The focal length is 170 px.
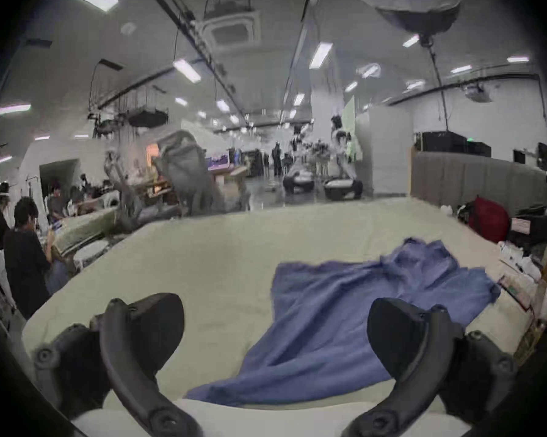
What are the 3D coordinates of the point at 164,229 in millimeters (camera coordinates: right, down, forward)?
(-650, 67, 907)

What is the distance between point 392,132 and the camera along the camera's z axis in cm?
251.5

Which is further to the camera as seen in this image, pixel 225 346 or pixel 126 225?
pixel 126 225

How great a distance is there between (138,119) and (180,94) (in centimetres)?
215.7

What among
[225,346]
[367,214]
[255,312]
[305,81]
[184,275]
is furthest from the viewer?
[305,81]

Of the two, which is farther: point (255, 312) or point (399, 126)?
point (399, 126)

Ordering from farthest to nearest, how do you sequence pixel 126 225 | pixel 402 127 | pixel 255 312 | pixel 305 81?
pixel 305 81
pixel 402 127
pixel 126 225
pixel 255 312

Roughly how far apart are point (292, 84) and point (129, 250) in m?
7.817

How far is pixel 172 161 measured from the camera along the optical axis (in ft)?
3.002

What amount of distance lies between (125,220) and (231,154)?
4.602 feet

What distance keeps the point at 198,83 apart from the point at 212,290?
7701 mm

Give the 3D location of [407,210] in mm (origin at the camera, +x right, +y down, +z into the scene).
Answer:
(784, -46, 826)

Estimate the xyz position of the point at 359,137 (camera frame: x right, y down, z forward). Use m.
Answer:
(1.888, -1.783, 3.239)

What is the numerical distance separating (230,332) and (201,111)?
8367 mm

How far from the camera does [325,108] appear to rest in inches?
198.73

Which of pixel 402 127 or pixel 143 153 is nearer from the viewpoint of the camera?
pixel 402 127

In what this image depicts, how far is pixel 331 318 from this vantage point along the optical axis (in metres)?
0.289

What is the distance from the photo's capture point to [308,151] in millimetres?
3526

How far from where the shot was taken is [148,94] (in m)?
4.548

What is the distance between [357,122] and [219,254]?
4.053 metres

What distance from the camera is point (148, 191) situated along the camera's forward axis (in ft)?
6.025

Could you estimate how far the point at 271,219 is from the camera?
912 mm

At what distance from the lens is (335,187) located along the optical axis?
2.908 metres
